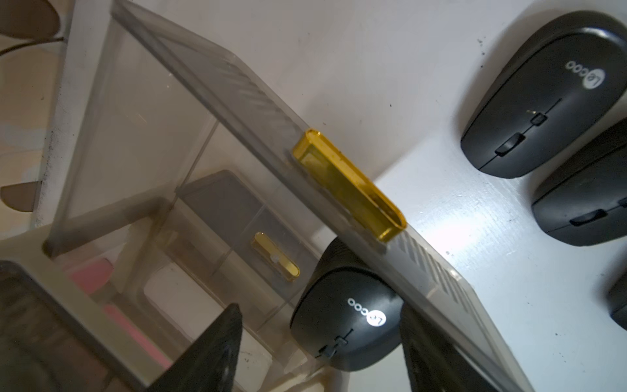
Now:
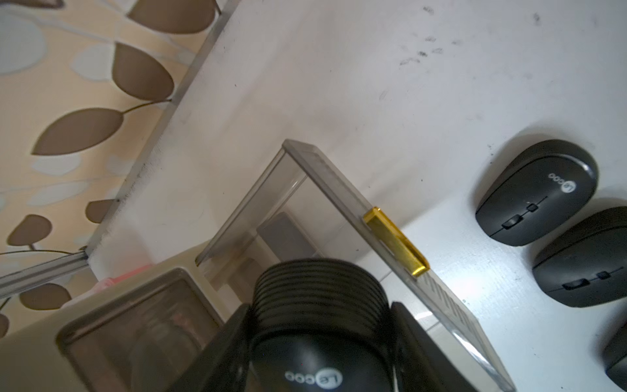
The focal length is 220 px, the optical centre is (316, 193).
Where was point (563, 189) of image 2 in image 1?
[586, 84]
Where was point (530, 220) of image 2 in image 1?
[534, 139]
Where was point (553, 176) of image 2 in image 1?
[573, 65]
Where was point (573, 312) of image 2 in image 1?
[578, 251]
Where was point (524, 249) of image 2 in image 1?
[522, 181]
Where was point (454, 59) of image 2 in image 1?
out of view
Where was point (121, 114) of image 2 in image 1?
out of view
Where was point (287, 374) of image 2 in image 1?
moved
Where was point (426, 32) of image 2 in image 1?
out of view
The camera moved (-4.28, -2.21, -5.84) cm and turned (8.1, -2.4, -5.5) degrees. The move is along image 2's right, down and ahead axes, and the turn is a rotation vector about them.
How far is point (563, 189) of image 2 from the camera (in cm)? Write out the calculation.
In image 1: (586, 84)
Lens distortion: small, but non-square pixels can throw off triangulation
Estimated depth: about 18.1 cm
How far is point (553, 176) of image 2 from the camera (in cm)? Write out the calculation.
In image 1: (573, 65)
Lens distortion: small, but non-square pixels can throw off triangulation
Estimated depth: about 18.2 cm
